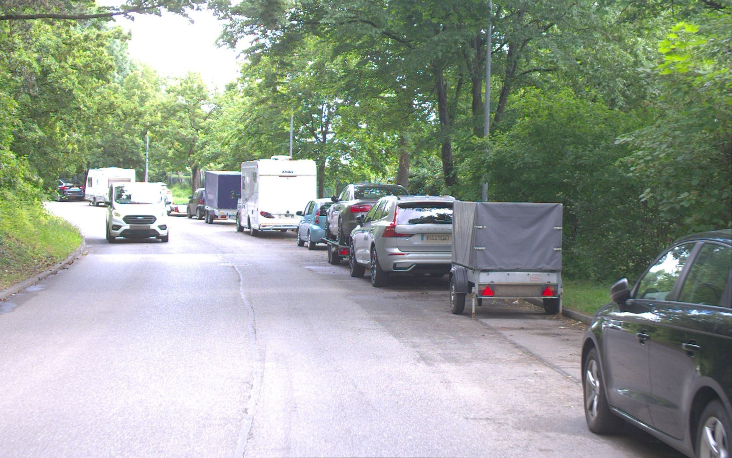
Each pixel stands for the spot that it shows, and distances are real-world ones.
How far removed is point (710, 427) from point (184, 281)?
18347 mm

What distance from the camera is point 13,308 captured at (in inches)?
724

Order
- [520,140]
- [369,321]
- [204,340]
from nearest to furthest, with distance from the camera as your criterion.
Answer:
[204,340] < [369,321] < [520,140]

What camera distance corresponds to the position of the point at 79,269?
88.8 ft

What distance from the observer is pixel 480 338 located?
15.2 m

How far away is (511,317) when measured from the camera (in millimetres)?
17782

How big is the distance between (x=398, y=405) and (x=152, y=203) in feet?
113

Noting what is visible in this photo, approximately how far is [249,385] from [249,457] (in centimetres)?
315

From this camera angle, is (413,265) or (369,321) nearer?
(369,321)

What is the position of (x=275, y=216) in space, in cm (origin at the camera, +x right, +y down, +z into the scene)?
(-318, -28, 4706)

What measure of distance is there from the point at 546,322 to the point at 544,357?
12.6 ft

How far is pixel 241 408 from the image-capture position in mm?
9925

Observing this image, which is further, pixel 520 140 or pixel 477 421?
pixel 520 140

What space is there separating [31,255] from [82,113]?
13.8 m

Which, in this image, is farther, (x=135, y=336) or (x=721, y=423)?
(x=135, y=336)

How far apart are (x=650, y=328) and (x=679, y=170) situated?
7.24 metres

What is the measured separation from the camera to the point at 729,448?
633cm

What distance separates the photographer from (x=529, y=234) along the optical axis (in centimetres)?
1732

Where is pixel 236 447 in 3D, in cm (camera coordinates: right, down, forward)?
(-81, 141, 835)

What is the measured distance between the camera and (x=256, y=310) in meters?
18.6

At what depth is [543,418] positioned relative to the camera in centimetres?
960

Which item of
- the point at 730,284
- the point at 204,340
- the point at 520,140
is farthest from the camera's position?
the point at 520,140

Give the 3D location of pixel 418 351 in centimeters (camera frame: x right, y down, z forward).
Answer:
(57, 132, 1366)
